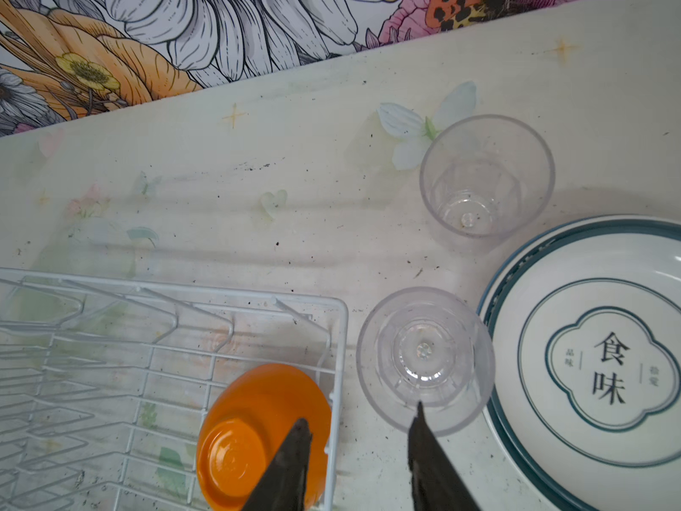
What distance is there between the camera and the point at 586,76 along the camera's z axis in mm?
271

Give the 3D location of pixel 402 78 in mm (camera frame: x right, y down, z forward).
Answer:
(71, -187, 331)

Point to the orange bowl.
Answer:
(245, 442)

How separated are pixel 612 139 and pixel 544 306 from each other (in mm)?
170

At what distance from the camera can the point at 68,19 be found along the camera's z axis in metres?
0.366

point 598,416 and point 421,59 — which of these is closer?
point 598,416

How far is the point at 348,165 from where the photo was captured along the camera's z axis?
32.3 cm

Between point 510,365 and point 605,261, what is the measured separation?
0.098m

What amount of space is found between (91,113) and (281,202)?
0.413 meters

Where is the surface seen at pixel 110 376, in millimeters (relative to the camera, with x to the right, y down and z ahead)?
(-270, 134, 347)

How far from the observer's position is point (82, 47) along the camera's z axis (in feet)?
1.302

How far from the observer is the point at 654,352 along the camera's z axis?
17.8cm

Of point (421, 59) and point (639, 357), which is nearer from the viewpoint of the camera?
point (639, 357)

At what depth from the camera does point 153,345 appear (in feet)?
1.102

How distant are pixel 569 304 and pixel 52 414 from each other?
562 mm

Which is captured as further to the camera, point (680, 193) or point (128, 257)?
point (128, 257)

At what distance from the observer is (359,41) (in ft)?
1.214

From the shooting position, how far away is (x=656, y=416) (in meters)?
0.171
